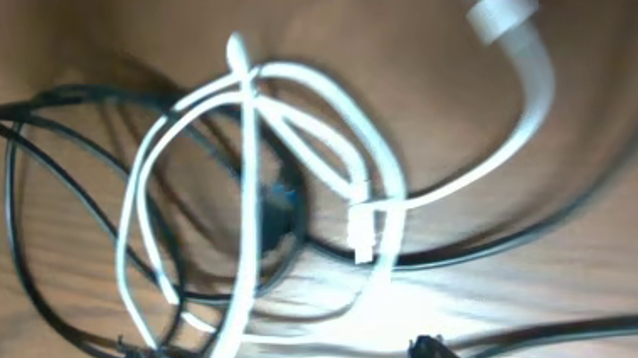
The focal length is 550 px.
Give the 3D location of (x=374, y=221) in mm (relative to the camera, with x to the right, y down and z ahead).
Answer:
(21, 17, 220)

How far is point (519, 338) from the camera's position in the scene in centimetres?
20.8

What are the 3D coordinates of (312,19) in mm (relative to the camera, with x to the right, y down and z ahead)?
(-3, -64, 220)

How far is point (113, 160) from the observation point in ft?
0.82

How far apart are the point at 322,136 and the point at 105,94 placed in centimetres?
10.8

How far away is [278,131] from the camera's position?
22.8cm

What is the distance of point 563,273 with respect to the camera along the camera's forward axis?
0.665 ft

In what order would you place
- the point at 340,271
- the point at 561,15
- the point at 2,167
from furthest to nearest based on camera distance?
the point at 2,167
the point at 340,271
the point at 561,15

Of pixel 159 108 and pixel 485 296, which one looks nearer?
pixel 485 296

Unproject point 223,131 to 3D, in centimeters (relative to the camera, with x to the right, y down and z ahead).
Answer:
(-4.2, -2.0, 23.5)

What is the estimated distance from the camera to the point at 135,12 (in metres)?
0.24

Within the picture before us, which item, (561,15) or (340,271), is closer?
(561,15)

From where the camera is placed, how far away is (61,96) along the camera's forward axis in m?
0.26

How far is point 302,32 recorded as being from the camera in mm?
222

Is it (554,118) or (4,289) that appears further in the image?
(4,289)

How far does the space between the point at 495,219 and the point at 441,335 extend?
0.05 m

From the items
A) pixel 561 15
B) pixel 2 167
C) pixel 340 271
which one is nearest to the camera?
pixel 561 15

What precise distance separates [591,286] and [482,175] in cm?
5.4

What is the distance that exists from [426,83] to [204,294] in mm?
132

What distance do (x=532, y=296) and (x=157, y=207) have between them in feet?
0.53

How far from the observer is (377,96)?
216mm

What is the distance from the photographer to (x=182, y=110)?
23.8cm
